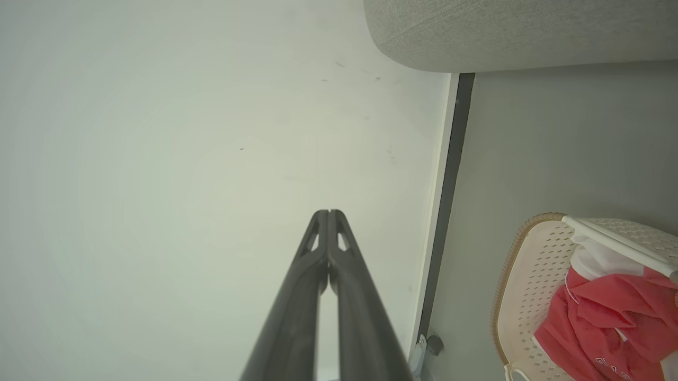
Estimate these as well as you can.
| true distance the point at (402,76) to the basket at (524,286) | 495 millimetres |
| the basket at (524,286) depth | 429 millimetres |
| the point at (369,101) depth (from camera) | 610 millimetres |
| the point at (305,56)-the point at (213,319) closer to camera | the point at (305,56) |
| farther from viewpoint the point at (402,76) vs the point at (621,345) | the point at (402,76) |
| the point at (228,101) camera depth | 568 millimetres |
